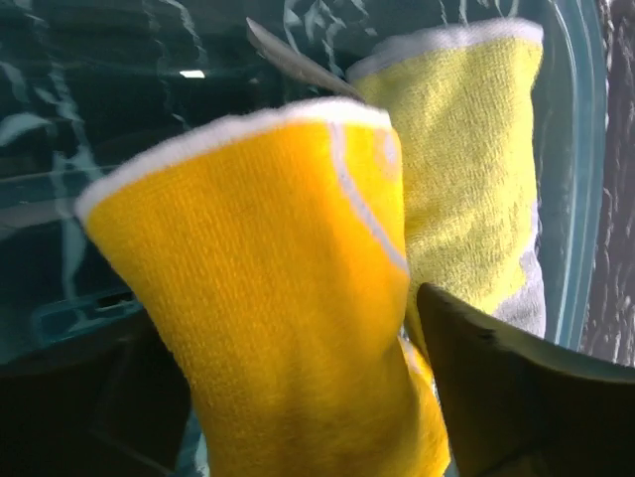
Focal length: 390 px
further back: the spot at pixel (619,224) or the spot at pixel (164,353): The spot at pixel (619,224).
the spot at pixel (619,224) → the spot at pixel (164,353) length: 46.8 cm.
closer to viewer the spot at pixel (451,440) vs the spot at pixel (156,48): The spot at pixel (451,440).
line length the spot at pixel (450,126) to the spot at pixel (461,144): 0.8 cm.
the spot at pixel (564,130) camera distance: 31.0 cm.
